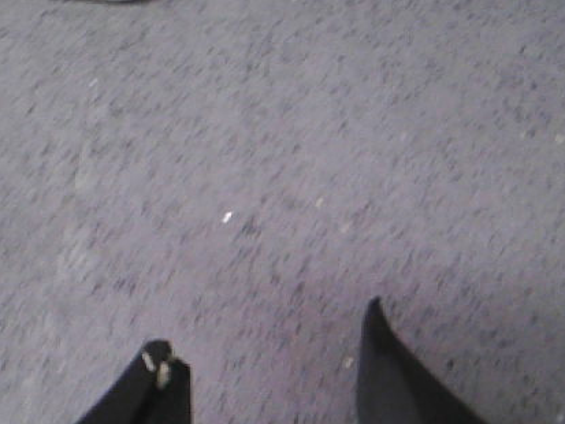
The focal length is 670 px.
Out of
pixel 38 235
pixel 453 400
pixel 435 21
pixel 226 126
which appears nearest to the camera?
pixel 453 400

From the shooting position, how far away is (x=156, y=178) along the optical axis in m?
0.314

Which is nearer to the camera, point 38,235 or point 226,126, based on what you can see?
point 38,235

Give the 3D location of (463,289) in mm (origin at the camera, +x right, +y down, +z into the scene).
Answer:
(80, 34, 304)

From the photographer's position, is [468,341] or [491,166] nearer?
[468,341]

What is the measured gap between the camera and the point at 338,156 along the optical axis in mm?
322

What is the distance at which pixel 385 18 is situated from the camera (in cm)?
34.8

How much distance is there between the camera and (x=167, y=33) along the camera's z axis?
33.8 centimetres

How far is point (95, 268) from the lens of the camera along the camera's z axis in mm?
299

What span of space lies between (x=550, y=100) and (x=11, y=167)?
0.858 ft

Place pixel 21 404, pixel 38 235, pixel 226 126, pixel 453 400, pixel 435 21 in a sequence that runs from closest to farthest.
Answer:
1. pixel 453 400
2. pixel 21 404
3. pixel 38 235
4. pixel 226 126
5. pixel 435 21

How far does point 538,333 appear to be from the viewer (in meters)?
0.299

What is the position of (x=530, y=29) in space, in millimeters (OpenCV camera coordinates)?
(126, -93, 350)

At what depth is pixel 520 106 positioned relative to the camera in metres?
0.335

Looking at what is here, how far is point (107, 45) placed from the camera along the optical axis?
13.17 inches

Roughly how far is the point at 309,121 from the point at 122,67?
0.317 ft

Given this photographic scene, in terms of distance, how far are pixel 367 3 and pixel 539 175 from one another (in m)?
0.122

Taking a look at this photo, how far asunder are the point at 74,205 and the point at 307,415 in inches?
5.50

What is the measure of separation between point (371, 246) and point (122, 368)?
0.399 feet

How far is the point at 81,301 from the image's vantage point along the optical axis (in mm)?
294

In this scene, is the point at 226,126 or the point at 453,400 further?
the point at 226,126

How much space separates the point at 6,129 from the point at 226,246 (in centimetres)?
12.1

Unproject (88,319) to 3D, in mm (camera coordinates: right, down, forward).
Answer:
(-85, 47, 292)
